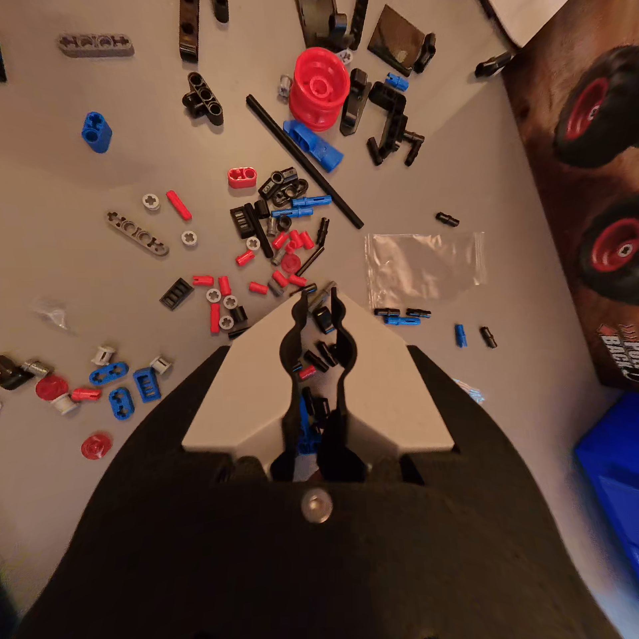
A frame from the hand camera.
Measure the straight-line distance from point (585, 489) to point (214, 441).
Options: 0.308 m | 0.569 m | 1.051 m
0.308 m

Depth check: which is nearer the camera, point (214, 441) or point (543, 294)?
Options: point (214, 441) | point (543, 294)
point (214, 441)

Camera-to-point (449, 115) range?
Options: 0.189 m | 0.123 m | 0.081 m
0.189 m

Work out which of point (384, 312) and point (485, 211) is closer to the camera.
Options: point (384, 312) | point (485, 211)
point (384, 312)

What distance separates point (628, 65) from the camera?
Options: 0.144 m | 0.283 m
0.144 m

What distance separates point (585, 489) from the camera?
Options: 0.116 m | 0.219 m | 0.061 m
0.219 m

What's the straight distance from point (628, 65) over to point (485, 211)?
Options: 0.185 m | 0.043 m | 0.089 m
0.089 m

